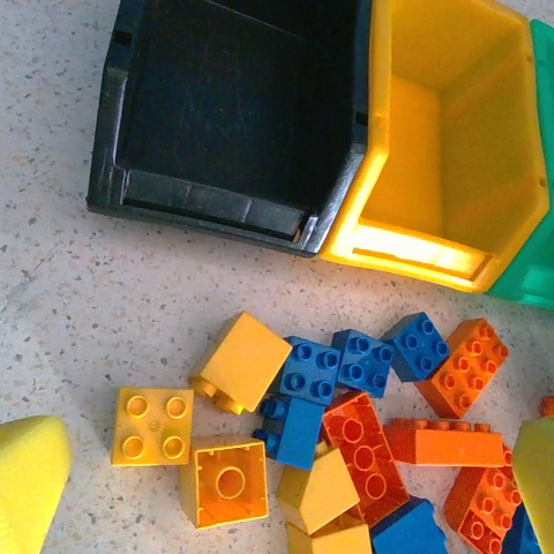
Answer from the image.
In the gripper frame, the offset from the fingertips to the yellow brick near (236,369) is 26 millimeters to the left, 65 millimeters down and 103 millimeters forward.
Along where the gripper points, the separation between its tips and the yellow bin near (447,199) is 255 millimeters.
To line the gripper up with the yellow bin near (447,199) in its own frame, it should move 114 millimeters to the right and 27 millimeters down.
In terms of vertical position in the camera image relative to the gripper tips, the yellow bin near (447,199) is further up.
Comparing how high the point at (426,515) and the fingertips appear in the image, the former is lower.
